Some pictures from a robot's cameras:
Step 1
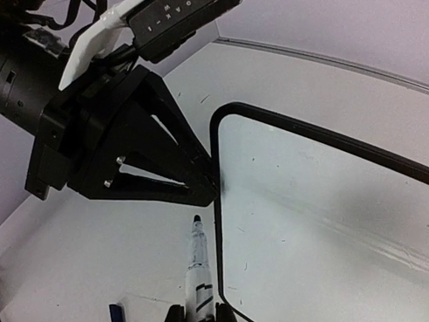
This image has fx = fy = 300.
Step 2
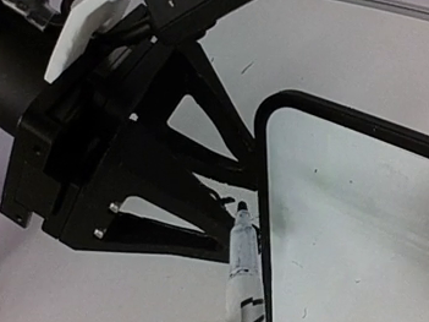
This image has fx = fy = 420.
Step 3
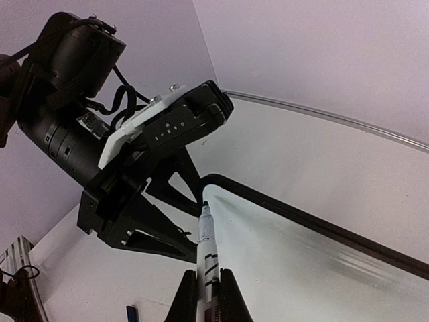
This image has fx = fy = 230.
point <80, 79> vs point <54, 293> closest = point <80, 79>
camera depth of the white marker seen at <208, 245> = 10.5 cm
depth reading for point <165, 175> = 21.2 cm
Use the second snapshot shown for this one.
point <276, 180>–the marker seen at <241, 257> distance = 6.6 cm
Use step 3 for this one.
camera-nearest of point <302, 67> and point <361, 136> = point <361, 136>
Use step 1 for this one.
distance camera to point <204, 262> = 11.0 cm
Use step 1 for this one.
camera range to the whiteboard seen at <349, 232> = 13.8 cm
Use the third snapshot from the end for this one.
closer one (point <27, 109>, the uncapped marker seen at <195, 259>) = the uncapped marker seen at <195, 259>
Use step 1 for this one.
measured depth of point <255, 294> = 22.7 cm
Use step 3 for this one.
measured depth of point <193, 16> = 59.0 cm
